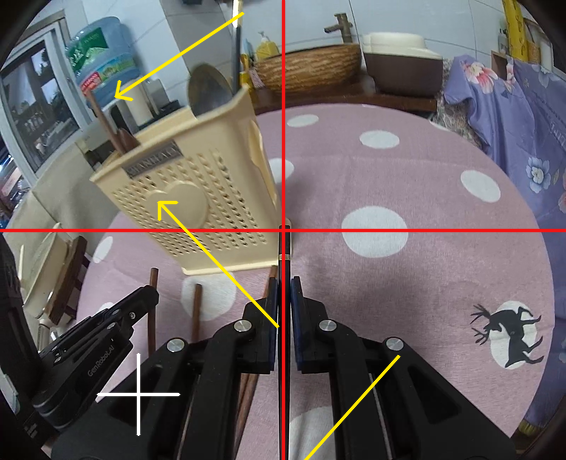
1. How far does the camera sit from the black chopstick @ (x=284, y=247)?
~13.1 centimeters.
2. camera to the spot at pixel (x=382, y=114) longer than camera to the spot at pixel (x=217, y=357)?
Yes.
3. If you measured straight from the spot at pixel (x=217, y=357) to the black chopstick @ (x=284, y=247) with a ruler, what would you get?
~8.0 centimeters.
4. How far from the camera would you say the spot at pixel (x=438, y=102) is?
~41.0 centimeters.
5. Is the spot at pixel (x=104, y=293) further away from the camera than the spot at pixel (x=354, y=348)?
Yes.
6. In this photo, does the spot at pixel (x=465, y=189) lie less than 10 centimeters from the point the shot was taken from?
No.
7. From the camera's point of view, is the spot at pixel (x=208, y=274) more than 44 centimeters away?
No.
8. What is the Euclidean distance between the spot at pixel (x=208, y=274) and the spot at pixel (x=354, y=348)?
~19.4 centimeters.
